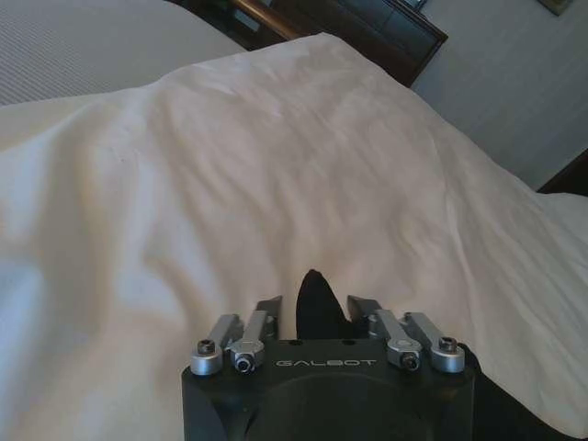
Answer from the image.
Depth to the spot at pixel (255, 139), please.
approximately 35.2 cm
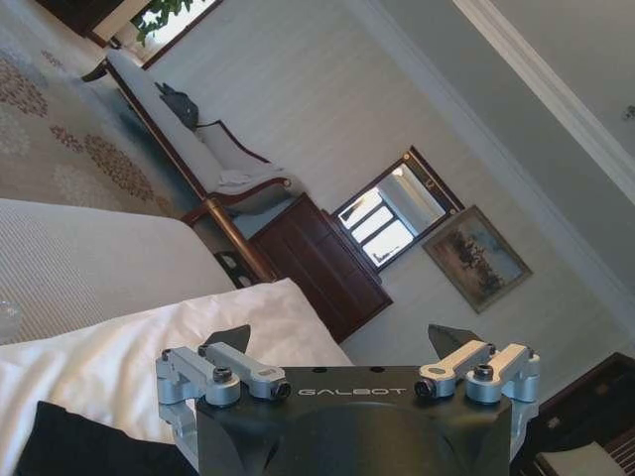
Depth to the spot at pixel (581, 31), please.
approximately 207.2 cm
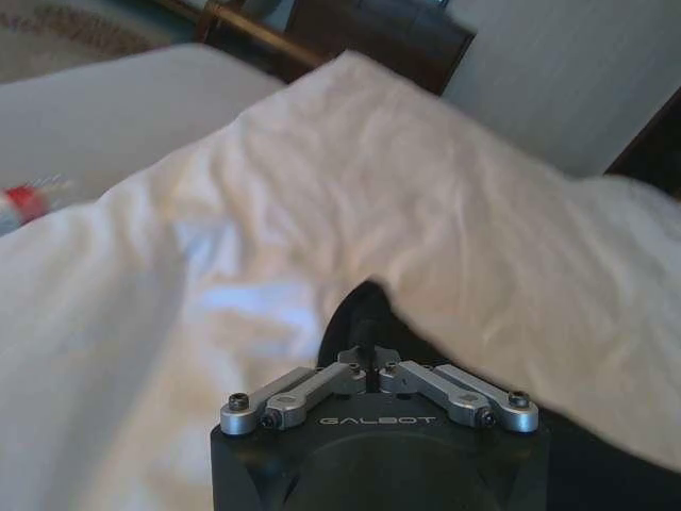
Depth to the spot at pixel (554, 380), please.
approximately 50.0 cm
